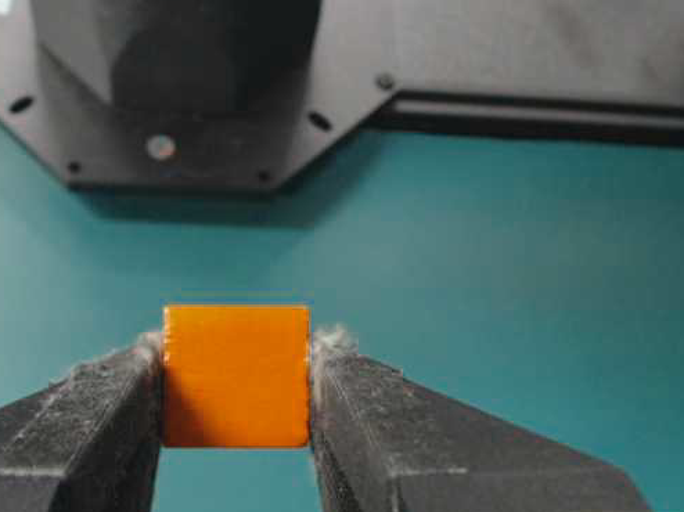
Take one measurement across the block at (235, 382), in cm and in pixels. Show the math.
Actual size ≈ 2.5 cm
Endpoints: (235, 305), (235, 447)
Size in pixels = 447 - 305 = 142 px
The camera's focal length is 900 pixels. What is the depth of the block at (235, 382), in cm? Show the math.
Distance from the camera = focal length · actual size / size in pixels = 900 · 2.5 / 142 = 15.8 cm
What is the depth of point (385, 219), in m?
0.367
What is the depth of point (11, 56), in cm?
35.6
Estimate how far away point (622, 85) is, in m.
0.391
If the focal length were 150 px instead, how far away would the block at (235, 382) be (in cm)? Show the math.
Distance from the camera = focal length · actual size / size in pixels = 150 · 2.5 / 142 = 2.6 cm
